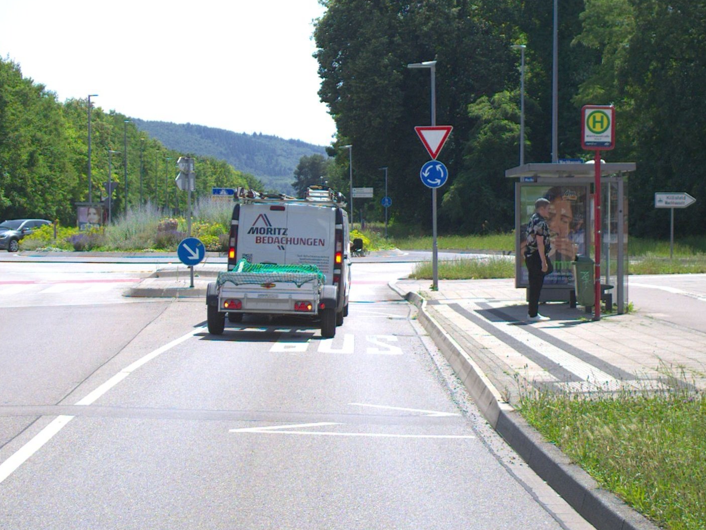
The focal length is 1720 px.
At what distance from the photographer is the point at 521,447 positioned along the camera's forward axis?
40.6ft

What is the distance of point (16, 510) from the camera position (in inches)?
359

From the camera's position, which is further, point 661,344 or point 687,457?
point 661,344

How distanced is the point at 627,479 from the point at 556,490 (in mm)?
1171

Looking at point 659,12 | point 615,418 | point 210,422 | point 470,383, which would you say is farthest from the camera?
point 659,12

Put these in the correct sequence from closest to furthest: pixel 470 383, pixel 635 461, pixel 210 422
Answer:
pixel 635 461 < pixel 210 422 < pixel 470 383

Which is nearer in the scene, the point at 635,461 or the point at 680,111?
the point at 635,461

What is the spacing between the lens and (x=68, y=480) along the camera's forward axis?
406 inches

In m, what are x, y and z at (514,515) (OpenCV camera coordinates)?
(0.89, 1.37, 9.52)

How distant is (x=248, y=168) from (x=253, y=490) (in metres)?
69.9

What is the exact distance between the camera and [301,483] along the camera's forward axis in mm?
10487

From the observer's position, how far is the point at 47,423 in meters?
13.2

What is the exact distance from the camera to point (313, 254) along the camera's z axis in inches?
1044

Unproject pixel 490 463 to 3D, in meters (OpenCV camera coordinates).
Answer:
(0.93, 1.33, 11.67)

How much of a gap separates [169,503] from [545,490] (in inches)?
93.6

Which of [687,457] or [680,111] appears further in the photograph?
[680,111]

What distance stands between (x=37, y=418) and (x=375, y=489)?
4182 millimetres

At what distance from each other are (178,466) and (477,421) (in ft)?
12.8

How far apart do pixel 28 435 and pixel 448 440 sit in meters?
3.12

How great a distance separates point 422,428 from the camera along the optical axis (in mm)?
13835

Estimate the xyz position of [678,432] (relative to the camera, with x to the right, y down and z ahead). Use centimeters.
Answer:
(218, 111, 1163)

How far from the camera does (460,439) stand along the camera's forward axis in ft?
42.7

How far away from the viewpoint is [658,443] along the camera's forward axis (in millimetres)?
10065
